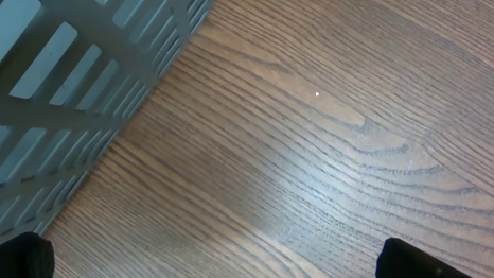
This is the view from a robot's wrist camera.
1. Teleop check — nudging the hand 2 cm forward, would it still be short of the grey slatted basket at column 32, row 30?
Yep.
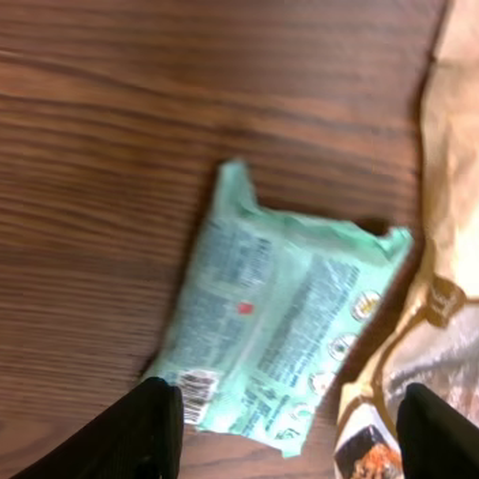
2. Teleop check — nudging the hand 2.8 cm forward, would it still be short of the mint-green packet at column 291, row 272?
Yep.
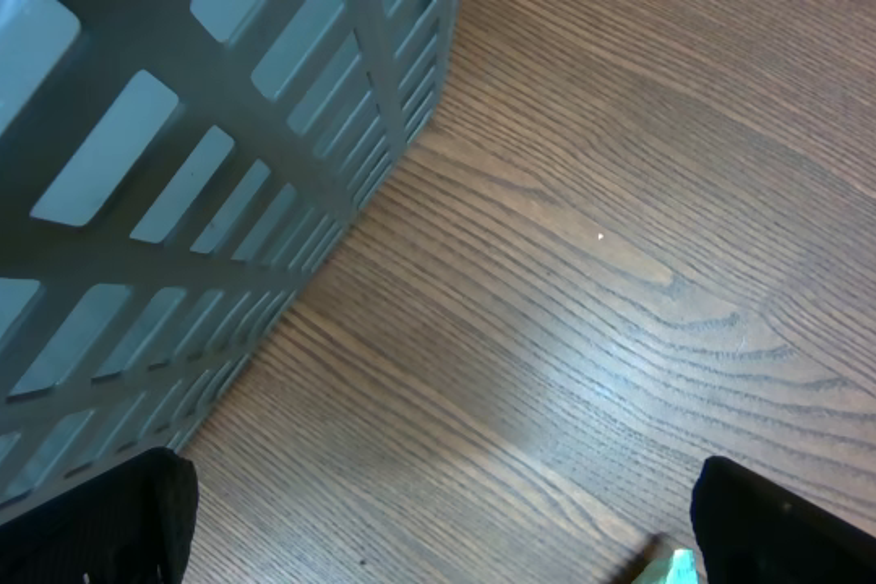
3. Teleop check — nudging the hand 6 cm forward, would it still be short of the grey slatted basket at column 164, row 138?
Nope.
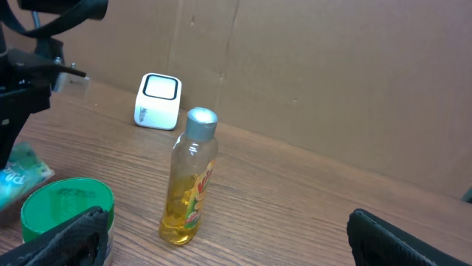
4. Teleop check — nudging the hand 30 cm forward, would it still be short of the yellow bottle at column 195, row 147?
Nope.
